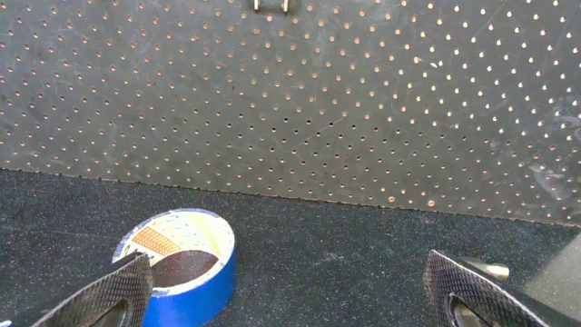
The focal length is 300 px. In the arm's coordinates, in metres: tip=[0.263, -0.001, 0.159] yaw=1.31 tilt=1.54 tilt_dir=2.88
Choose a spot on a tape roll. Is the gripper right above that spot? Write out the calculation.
Tape roll: at (184, 237)
Spot straight below the gripper: below the picture
Error right in the picture ≈ -0.089 m
Error up in the picture ≈ 0.137 m
Picture right, in the arm's axes = (cos(yaw), sin(yaw)) = (cos(1.31), sin(1.31)) = (0.258, 0.966)
Picture up, in the arm's axes = (-sin(yaw), cos(yaw)) = (-0.966, 0.258)
Move = error right × picture right + error up × picture up = -0.089 × (0.258, 0.966) + 0.137 × (-0.966, 0.258) = (-0.155, -0.051) m
Goal = tip + move = (0.263, -0.001) + (-0.155, -0.051) = (0.108, -0.052) m
Distance to move = √((-0.155)² + (-0.051)²) = 0.163 m
Lined up (within 0.02 m)? 0.163 ≥ 0.02, so no
